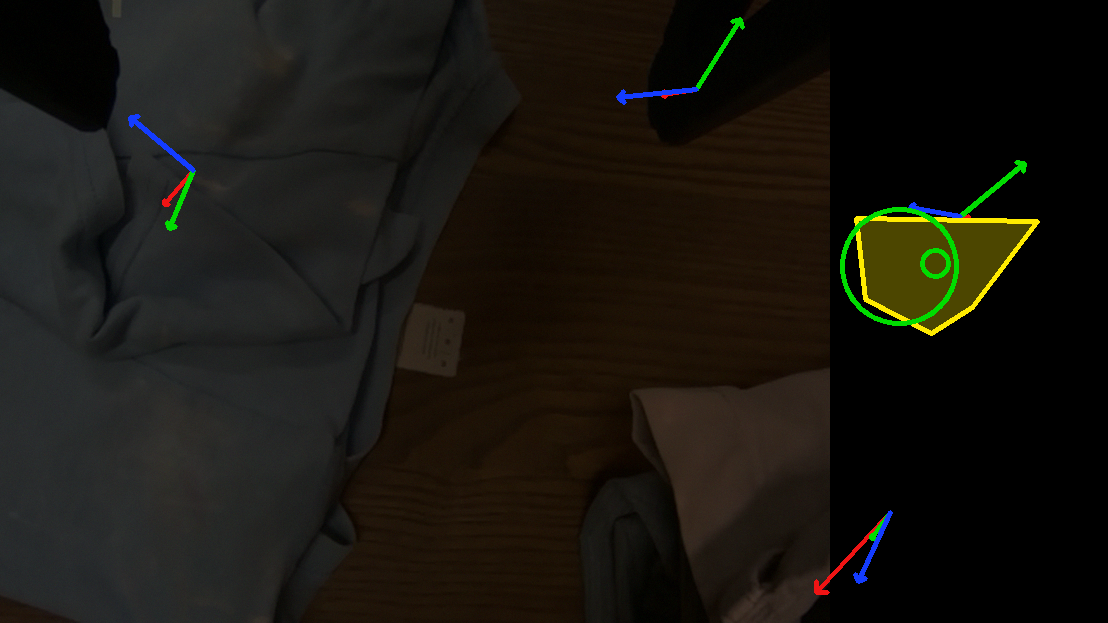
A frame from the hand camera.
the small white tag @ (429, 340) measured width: 2.3 cm
